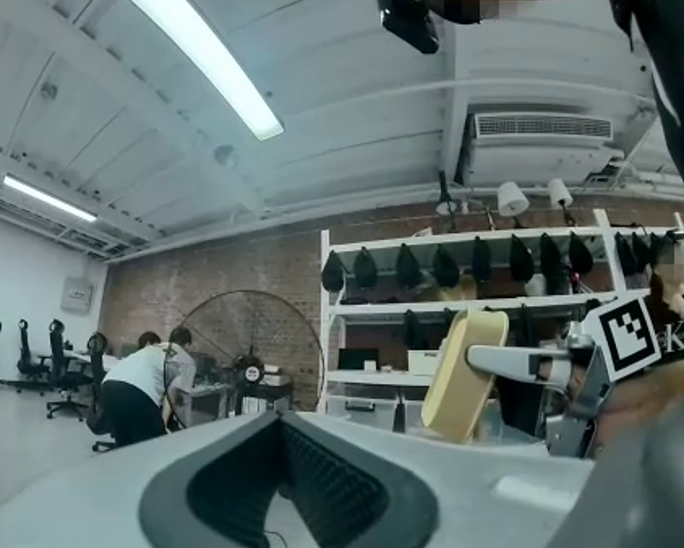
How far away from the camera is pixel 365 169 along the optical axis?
2.337 metres

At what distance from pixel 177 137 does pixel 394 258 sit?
185.3cm

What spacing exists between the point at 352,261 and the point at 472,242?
2.594 ft

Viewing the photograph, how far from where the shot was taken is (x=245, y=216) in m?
2.573

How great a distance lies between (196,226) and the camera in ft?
10.103

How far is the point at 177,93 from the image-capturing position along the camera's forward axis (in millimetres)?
1258

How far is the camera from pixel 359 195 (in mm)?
2291

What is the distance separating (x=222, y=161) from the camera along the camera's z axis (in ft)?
4.965

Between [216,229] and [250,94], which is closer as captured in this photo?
[250,94]

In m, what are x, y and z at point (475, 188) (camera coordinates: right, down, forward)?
(1.184, -0.734, 2.064)

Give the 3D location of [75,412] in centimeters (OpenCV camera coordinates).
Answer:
(-313.4, 172.2, 155.3)

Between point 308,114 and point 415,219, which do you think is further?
point 415,219

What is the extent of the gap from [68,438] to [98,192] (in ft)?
9.295

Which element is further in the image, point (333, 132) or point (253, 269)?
point (253, 269)

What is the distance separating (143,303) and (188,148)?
250.6 cm

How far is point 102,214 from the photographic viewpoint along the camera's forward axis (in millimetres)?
2144

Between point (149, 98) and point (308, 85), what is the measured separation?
1.117 metres

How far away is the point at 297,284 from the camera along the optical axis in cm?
233.1

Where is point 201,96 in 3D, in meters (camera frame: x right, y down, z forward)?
(-0.920, -1.314, 1.347)

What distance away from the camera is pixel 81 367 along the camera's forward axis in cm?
165.8

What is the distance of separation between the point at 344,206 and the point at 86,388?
158.55 inches

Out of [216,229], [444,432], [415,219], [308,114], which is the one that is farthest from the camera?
[216,229]

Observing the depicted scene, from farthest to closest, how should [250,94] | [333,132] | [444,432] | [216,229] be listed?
1. [216,229]
2. [333,132]
3. [250,94]
4. [444,432]
